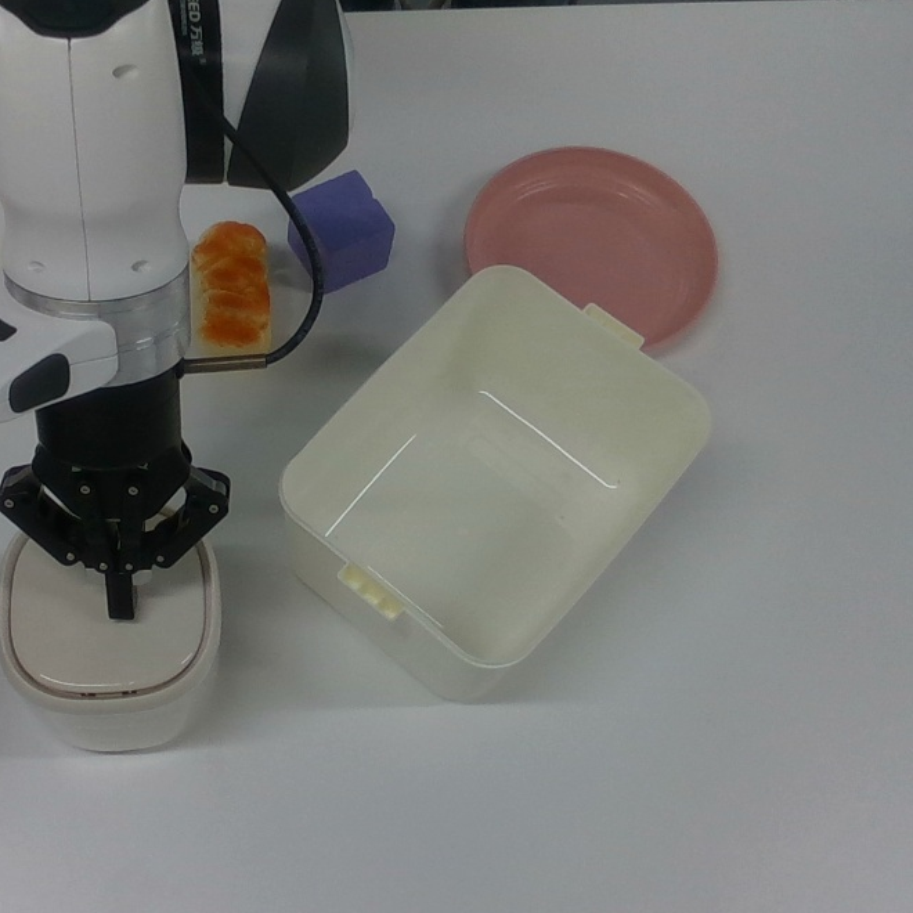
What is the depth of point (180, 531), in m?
0.675
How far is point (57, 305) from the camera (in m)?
0.556
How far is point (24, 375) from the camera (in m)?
0.546
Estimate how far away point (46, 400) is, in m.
0.563
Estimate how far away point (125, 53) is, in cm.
49.7
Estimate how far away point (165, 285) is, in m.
0.567
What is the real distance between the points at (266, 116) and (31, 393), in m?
0.174
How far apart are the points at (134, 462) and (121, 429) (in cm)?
2.3
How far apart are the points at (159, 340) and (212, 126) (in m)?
0.108
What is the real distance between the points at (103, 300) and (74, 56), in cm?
10.9
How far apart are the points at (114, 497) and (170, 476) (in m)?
0.034
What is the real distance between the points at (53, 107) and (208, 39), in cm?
11.3
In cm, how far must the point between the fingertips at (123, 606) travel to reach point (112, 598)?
2.1
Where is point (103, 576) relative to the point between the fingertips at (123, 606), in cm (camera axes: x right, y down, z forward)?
-0.9, -2.0, -2.4
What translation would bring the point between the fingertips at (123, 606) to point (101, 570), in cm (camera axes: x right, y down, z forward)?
-0.8, -2.4, -3.3
